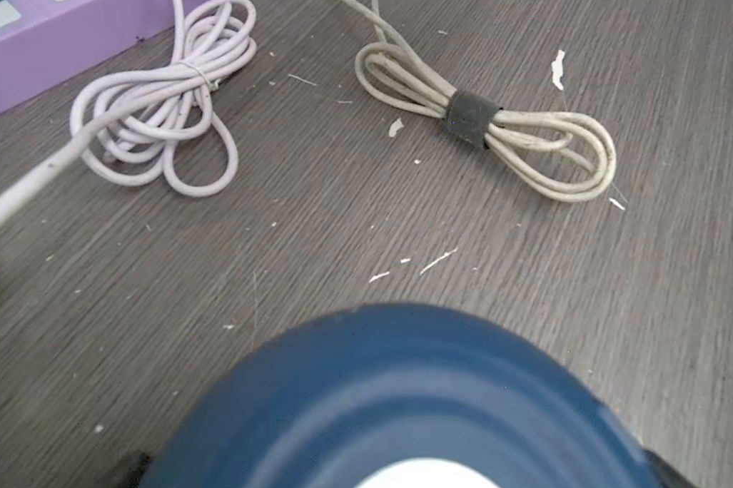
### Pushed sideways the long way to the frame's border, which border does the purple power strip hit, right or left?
right

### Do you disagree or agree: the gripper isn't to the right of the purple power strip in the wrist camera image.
disagree

